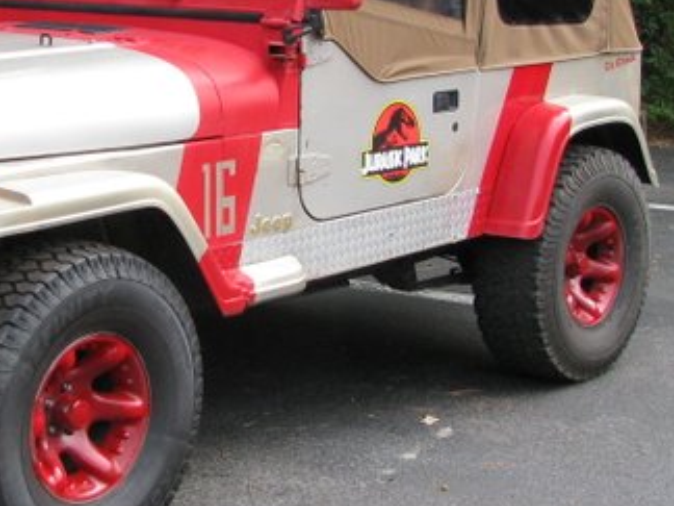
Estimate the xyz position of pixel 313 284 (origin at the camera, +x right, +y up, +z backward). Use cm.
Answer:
(-8, -10, -497)

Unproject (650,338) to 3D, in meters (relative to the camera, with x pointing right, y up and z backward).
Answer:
(1.33, -0.36, -6.64)

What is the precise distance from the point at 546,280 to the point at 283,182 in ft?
4.36

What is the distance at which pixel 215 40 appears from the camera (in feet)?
15.5

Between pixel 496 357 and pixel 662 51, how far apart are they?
26.0 ft

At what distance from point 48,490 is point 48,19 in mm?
1889

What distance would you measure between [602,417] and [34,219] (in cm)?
256

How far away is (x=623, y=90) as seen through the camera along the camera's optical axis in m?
6.37

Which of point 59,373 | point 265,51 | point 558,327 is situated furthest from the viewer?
point 558,327

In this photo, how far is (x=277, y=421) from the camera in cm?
537

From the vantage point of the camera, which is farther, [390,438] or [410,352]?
[410,352]

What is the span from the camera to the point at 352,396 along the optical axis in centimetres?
571

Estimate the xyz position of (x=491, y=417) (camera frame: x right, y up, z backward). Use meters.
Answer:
(0.55, -0.58, -5.49)

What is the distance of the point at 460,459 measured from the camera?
5038mm

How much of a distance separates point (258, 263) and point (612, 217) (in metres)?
1.95

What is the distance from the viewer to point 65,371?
395 centimetres

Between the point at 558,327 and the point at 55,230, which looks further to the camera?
the point at 558,327

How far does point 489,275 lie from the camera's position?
223 inches

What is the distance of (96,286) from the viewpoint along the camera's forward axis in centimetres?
386

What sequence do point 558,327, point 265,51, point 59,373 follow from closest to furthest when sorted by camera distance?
point 59,373 < point 265,51 < point 558,327

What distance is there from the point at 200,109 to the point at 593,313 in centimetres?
224

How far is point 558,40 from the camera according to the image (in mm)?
5900
